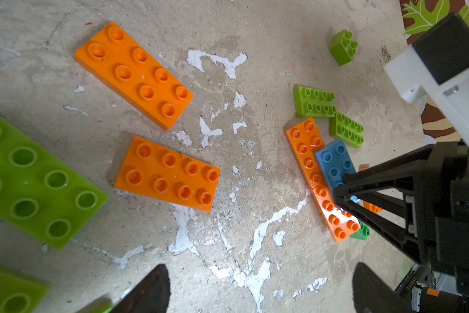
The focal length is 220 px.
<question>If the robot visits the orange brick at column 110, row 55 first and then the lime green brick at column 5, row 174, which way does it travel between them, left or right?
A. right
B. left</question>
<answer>B. left</answer>
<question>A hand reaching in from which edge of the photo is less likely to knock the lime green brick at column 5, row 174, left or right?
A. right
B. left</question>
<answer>A. right</answer>
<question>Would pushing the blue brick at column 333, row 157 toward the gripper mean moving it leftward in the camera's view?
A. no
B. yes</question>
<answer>B. yes</answer>
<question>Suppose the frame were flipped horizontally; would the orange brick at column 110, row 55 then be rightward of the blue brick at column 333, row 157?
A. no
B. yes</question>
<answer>B. yes</answer>
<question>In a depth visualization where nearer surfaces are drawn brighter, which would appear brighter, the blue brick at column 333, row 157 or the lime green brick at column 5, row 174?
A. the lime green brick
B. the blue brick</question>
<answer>A. the lime green brick</answer>
